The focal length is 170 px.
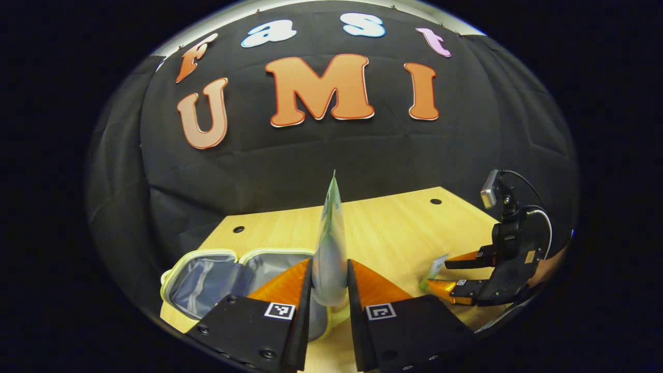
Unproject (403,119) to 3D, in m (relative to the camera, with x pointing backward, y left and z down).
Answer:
(-0.568, -0.293, -0.320)

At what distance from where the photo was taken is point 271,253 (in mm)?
391

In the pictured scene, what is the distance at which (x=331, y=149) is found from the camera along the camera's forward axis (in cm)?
60.9

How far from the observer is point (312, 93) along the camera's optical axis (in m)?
0.483

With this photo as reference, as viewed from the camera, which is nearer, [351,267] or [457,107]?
[351,267]

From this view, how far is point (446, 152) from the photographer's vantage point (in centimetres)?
61.3

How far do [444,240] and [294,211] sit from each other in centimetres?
61.8

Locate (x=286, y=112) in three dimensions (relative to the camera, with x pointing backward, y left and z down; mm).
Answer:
(-509, 155, -307)

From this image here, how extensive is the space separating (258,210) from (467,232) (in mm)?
873

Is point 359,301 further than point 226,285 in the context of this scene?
No

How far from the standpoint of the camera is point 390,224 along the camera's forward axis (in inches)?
21.79

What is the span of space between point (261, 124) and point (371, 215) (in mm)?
573

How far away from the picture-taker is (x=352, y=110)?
0.530 m

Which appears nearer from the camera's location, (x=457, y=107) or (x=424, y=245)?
(x=424, y=245)

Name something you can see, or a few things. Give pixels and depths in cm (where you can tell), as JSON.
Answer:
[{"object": "skincare tube", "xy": [332, 243]}, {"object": "opened yellow suitcase", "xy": [217, 283], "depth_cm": 29.2}]

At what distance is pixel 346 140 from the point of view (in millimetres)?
596

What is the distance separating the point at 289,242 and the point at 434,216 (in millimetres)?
541

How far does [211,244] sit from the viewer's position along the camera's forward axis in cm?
53.2
